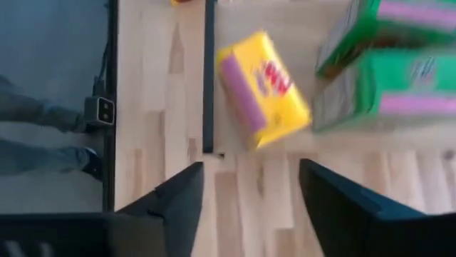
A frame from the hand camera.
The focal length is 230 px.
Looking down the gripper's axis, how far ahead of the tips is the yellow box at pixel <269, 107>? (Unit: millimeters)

51 millimeters.

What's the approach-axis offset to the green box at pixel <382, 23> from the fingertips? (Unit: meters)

0.091 meters.

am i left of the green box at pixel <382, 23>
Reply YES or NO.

YES.

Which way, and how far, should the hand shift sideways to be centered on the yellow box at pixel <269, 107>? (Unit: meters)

0.014 meters right.

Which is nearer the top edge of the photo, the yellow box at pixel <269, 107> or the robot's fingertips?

The yellow box at pixel <269, 107>.

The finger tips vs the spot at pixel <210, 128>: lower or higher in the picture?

Lower.

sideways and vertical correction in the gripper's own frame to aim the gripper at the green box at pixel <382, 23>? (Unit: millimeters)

101 millimeters right and 69 millimeters up.

